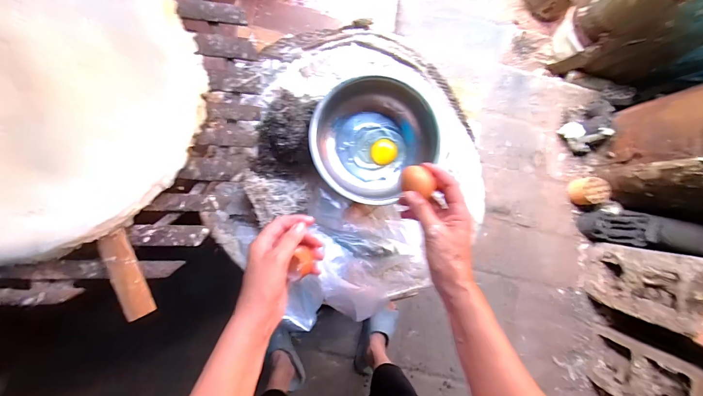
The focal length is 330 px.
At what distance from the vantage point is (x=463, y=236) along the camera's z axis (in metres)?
0.379

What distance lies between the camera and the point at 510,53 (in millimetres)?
1627

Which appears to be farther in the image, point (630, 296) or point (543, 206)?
point (543, 206)

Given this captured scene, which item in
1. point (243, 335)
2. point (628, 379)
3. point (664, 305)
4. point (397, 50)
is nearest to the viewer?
point (243, 335)

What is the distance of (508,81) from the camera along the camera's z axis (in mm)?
1329

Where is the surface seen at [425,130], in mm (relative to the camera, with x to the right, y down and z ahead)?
(121, -110, 533)

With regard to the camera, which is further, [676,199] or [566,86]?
[566,86]

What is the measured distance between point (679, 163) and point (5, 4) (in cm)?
148.9

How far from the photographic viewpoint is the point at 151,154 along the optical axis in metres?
0.367

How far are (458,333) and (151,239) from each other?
363mm

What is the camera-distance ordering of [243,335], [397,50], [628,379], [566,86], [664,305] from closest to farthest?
[243,335] < [397,50] < [664,305] < [628,379] < [566,86]

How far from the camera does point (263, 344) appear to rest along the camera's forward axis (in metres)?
0.357

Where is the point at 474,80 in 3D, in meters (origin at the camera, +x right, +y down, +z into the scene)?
(0.524, -0.500, 1.396)

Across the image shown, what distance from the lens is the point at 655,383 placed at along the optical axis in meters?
1.071

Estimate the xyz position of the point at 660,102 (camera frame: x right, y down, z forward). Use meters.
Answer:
(1.079, -0.333, 1.149)

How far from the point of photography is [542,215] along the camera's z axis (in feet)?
4.268

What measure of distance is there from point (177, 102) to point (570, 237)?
4.750 ft

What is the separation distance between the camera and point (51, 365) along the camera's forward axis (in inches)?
45.27

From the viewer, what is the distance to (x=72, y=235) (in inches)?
13.02

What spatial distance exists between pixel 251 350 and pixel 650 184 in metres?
1.366

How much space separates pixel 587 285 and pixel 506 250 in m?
0.341

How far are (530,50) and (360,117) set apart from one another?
1478 millimetres

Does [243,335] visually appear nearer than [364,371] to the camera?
Yes
